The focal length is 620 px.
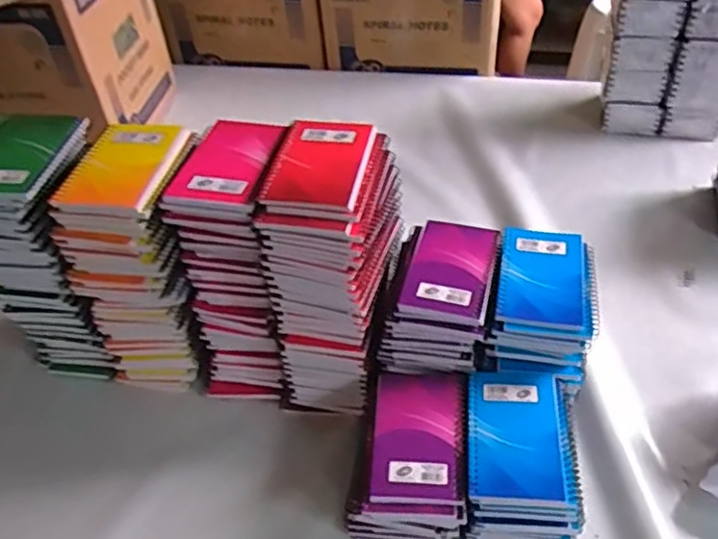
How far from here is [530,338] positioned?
1.913ft

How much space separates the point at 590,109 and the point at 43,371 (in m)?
1.01

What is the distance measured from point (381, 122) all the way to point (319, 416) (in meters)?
0.66

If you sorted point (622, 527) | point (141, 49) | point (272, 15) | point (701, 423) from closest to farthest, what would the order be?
point (622, 527) < point (701, 423) < point (141, 49) < point (272, 15)

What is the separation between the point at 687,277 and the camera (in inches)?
33.14

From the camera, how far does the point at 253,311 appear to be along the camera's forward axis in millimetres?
648

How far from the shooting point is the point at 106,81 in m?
1.02

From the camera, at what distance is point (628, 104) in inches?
42.10

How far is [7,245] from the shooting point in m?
0.64

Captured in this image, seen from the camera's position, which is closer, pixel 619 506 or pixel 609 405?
pixel 619 506

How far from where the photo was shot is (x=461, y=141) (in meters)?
1.11

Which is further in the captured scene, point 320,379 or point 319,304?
point 320,379

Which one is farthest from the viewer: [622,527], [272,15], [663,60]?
[272,15]

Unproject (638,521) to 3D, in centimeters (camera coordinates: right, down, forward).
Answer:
(27.3, 24.6, 58.4)

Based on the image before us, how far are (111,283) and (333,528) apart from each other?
32.8 cm

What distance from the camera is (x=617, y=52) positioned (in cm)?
101.1

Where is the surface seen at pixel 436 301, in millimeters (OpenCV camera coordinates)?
(75, 31, 593)

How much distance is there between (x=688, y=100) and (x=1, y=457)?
116.3 cm

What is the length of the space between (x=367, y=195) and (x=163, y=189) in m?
0.19

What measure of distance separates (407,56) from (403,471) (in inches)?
38.51

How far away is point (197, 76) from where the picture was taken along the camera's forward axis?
4.632 feet

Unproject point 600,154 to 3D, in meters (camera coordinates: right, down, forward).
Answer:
(0.422, -0.201, 1.073)
